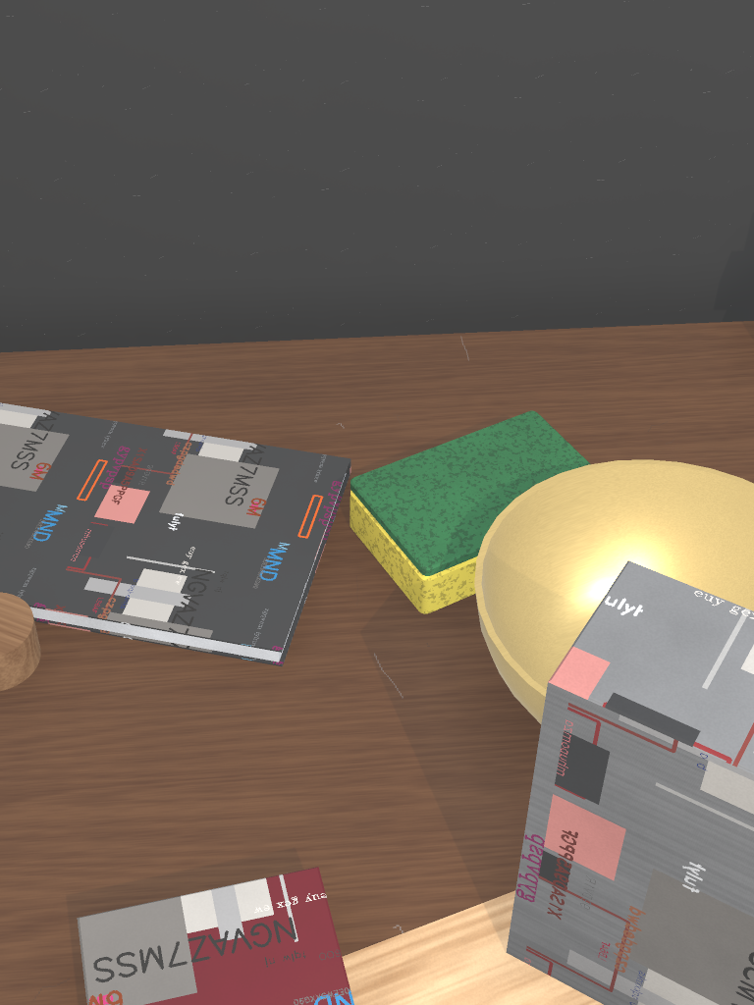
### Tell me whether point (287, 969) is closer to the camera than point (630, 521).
yes

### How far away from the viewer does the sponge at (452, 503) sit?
about 26.5 inches

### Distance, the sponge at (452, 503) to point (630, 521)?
about 3.3 inches

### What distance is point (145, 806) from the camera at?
about 23.0 inches

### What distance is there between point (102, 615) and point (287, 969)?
about 8.1 inches

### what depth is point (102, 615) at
about 25.5 inches

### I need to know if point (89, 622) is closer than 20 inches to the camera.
no

